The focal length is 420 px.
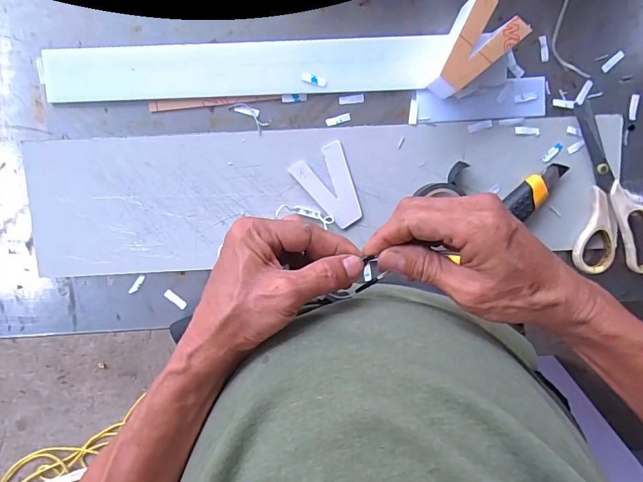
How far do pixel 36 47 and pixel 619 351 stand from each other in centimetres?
54.1

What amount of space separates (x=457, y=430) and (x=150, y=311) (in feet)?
1.075

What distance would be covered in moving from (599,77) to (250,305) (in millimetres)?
428

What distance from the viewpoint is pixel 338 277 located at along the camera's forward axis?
0.290 m

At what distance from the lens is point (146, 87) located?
0.406m

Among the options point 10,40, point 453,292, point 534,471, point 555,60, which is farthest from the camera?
point 555,60

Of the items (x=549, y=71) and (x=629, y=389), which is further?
(x=549, y=71)

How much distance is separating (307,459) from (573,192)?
0.396m

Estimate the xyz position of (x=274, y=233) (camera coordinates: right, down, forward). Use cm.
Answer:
(-3.3, -0.5, 28.9)

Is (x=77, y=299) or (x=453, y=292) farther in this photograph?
(x=77, y=299)

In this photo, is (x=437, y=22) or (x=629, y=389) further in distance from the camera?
(x=437, y=22)

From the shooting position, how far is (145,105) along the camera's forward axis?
16.20 inches

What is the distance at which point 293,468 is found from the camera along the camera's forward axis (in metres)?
0.221

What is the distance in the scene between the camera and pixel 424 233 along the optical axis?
10.87 inches

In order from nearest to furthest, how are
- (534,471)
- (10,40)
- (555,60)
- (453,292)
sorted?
(534,471)
(453,292)
(10,40)
(555,60)

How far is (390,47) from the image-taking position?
42.6cm

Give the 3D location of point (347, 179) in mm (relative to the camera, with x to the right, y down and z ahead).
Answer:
(26, -63, 433)

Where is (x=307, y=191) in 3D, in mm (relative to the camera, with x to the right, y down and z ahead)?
(-15, -51, 430)

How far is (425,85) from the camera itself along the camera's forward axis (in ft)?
1.414

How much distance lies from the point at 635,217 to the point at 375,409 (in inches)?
15.81

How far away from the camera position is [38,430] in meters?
1.216

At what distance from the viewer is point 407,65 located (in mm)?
429

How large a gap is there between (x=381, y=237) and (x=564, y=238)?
0.908 ft
